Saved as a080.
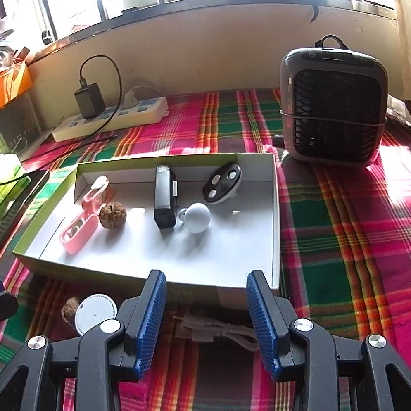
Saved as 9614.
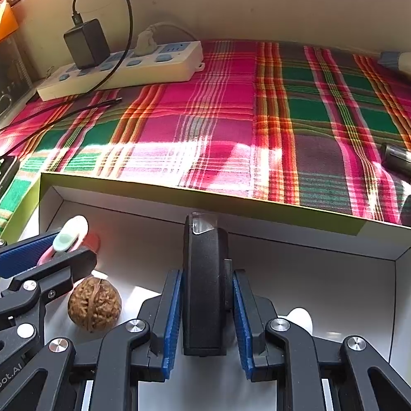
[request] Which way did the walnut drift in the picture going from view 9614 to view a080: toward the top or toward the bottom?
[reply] Toward the top.
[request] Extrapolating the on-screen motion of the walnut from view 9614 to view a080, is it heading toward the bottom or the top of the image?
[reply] The top.
